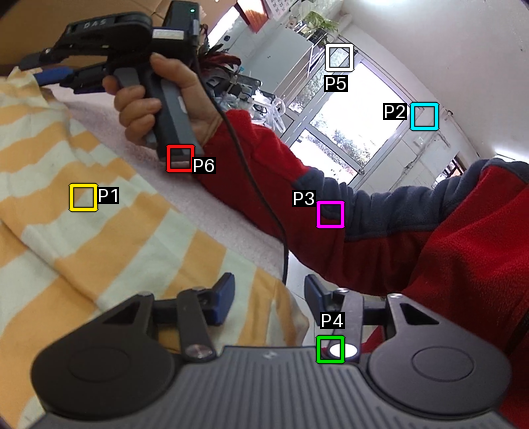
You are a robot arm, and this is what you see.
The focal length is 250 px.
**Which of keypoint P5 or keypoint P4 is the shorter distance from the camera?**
Keypoint P4.

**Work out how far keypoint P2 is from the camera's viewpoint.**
196.4 cm.

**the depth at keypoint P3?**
27.3 cm.

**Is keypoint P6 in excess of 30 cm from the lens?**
No.

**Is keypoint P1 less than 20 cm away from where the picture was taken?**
Yes.

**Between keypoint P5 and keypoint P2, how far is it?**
101.8 cm.

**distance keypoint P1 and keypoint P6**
9.9 cm.

